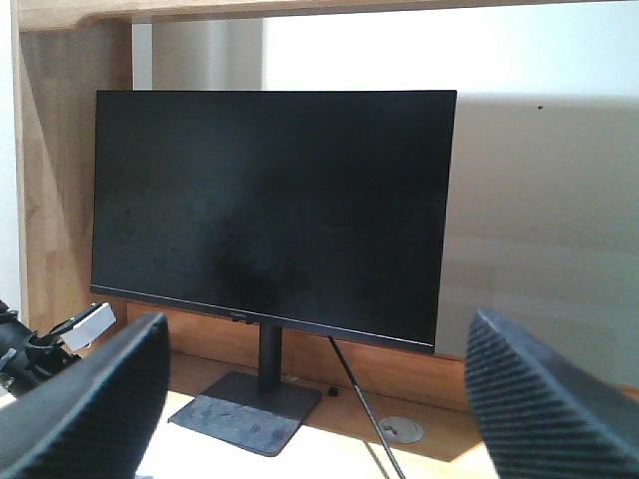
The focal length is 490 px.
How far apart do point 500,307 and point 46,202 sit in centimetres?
73.4

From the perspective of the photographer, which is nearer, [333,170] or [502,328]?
[502,328]

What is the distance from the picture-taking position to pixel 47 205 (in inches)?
31.14

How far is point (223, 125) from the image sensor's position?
692 mm

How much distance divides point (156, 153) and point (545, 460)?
0.722 metres

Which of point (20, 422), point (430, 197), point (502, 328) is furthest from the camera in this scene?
point (430, 197)

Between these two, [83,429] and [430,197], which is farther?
[430,197]

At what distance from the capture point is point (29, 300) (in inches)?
30.71

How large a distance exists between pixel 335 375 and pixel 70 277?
489 mm

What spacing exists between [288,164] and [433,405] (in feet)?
1.529

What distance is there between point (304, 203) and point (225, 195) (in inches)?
4.78

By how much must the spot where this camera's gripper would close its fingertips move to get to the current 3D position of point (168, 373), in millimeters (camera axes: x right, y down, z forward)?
(-37, 8, 3)

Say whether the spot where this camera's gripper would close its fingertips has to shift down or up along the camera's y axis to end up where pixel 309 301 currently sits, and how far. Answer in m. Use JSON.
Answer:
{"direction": "down", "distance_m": 0.076}

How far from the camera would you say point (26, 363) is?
0.503 metres

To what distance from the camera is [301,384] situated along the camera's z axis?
2.805 feet

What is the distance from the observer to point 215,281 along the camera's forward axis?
2.338 ft

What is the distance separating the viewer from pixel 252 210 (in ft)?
2.250

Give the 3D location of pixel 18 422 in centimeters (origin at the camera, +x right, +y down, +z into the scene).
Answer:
(-4.2, 2.8, 7.0)

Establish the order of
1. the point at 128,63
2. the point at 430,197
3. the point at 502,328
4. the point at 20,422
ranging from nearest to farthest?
1. the point at 20,422
2. the point at 502,328
3. the point at 430,197
4. the point at 128,63

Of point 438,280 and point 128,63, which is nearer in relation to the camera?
point 438,280

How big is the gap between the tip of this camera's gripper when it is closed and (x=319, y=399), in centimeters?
72.6

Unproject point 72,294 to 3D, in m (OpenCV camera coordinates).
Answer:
(-0.424, 0.125, 0.862)

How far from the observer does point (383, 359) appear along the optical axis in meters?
0.822

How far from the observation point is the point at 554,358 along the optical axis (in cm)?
9.4

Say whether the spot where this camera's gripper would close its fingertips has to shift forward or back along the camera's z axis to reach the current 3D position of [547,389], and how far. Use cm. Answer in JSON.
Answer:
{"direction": "back", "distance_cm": 3.4}

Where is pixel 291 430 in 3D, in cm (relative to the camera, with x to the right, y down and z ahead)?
(-3.5, 29.5, 70.1)

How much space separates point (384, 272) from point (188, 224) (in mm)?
300
